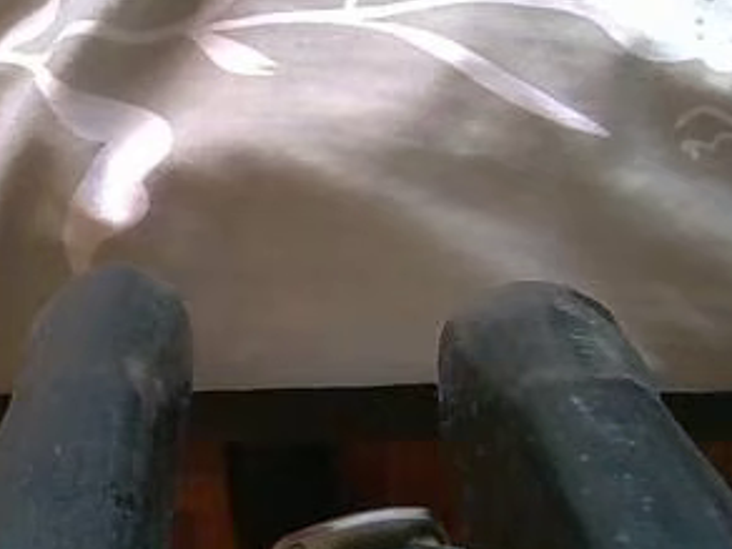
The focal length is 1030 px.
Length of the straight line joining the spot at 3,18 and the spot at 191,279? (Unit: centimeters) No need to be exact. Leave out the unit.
7
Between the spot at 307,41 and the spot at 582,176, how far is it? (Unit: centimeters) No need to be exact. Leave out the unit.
6
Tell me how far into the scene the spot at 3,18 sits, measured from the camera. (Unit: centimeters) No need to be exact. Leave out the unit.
20
